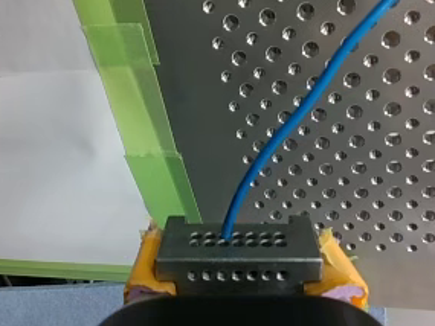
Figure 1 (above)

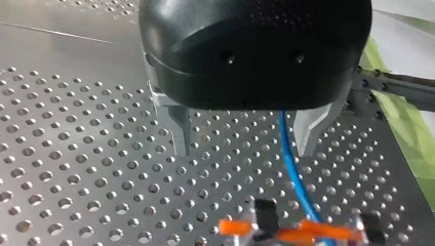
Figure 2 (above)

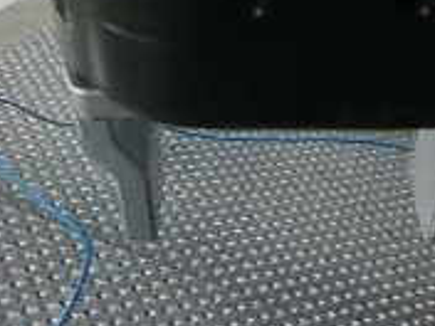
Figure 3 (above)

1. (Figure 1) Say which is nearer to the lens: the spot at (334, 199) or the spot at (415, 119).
the spot at (415, 119)
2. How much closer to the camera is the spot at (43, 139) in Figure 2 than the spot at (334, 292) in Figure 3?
372 millimeters
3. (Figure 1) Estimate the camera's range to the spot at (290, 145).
297 millimeters
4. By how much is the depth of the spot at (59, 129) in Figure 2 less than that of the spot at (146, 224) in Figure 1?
119 millimeters
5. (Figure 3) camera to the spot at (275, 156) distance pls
780 millimeters
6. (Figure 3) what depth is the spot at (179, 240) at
638 millimeters
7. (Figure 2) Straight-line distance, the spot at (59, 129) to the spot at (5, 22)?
169 millimeters
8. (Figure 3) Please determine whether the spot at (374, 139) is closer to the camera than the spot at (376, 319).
no
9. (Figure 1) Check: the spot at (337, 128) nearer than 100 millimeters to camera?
no
